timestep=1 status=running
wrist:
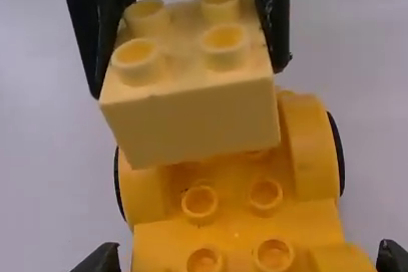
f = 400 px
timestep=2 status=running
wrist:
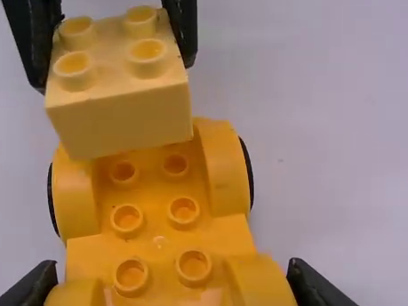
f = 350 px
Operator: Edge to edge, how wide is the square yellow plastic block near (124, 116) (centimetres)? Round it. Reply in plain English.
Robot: Somewhere near 3 centimetres.
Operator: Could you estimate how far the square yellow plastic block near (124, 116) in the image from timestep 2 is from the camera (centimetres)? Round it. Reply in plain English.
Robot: It's roughly 8 centimetres from the lens.
